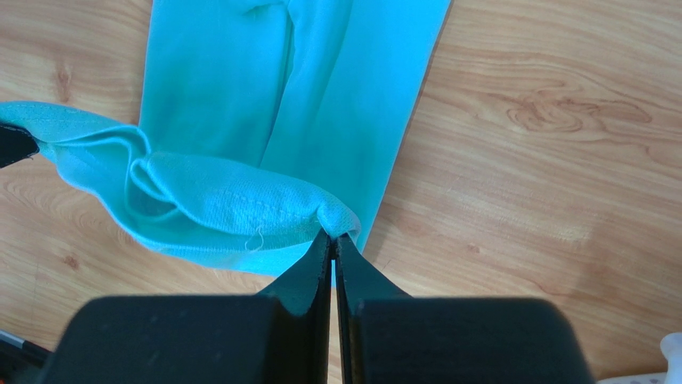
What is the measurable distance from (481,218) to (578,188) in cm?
6.4

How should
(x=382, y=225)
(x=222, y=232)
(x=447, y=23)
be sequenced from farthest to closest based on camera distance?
(x=382, y=225) → (x=447, y=23) → (x=222, y=232)

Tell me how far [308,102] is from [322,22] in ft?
0.18

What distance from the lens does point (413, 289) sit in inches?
10.48

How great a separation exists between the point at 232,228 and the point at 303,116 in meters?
0.13

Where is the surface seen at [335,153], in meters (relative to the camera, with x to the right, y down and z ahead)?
(-0.001, -0.027, 0.252)

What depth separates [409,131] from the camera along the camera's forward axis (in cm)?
24.3

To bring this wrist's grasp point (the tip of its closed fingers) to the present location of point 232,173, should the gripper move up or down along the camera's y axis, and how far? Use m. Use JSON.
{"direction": "up", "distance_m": 0.025}

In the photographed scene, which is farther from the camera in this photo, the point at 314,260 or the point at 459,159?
the point at 459,159

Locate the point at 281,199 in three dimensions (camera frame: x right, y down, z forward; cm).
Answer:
(-2.2, 0.4, 13.9)

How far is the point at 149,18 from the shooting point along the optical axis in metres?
0.27

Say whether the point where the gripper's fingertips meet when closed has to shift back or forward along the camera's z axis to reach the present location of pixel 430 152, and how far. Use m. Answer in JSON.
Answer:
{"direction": "forward", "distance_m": 0.094}

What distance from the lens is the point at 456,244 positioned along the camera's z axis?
252 millimetres

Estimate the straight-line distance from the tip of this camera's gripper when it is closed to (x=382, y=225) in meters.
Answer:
0.12

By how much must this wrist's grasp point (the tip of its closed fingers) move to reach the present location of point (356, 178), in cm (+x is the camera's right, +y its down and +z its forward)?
(1.6, -2.6, 10.4)

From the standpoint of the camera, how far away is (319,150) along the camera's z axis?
25.3cm

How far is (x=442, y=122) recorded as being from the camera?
0.778 ft

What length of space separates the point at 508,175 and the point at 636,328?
0.458ft

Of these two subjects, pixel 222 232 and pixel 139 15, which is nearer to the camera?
pixel 222 232

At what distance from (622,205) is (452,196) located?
0.353ft

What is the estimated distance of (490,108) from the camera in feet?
0.75

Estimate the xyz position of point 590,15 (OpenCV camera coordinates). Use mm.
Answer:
(154, -107, 207)

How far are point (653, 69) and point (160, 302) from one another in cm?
28.3

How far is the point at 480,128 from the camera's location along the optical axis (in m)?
0.23

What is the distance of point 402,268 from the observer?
10.41 inches

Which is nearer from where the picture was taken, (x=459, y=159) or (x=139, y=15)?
(x=459, y=159)

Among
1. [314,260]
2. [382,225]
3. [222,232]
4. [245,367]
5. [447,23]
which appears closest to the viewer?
[245,367]
